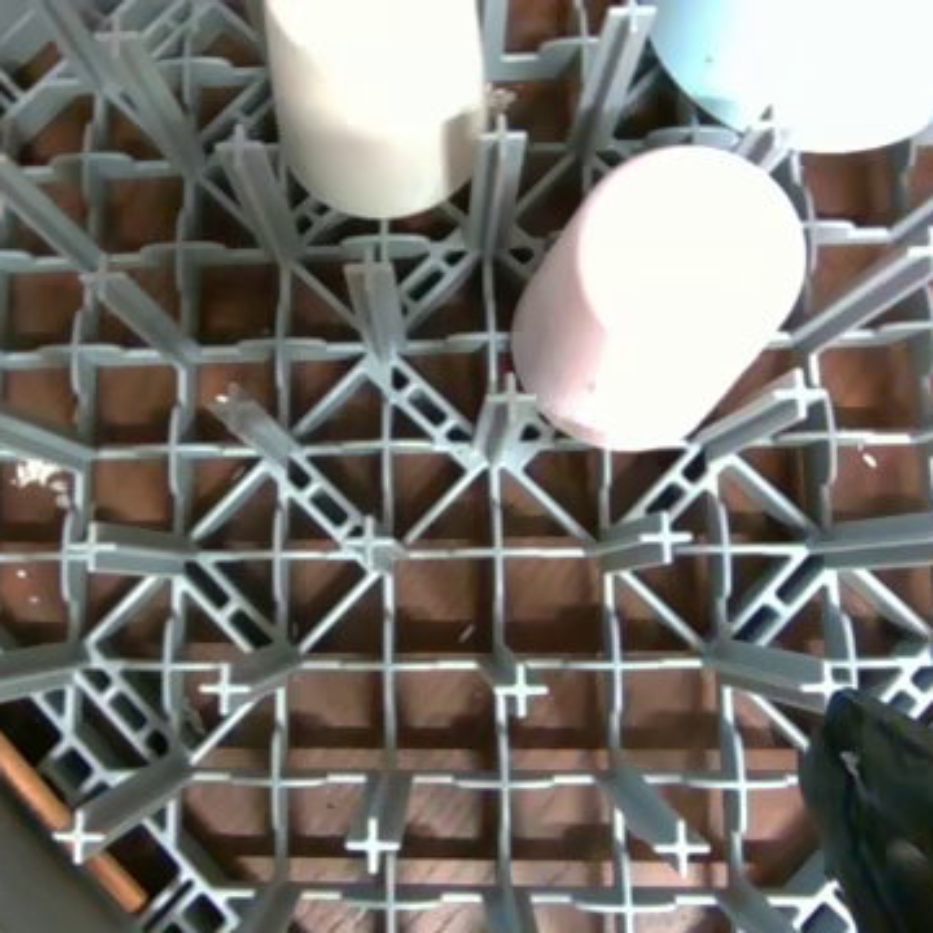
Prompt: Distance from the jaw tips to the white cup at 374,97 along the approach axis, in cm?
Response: 18.9 centimetres

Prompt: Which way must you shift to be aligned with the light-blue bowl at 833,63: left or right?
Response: right

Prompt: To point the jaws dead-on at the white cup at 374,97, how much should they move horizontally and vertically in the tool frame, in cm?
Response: left: 0.3 centimetres / up: 6.7 centimetres

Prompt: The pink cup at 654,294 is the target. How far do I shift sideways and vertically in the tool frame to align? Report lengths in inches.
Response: right: 2.6 inches / up: 0.9 inches

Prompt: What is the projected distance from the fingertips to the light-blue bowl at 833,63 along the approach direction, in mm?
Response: 199 millimetres

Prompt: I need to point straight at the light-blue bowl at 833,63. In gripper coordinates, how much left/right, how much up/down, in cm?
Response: right: 13.1 centimetres / up: 7.6 centimetres

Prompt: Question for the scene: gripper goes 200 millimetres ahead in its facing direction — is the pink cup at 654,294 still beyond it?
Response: no

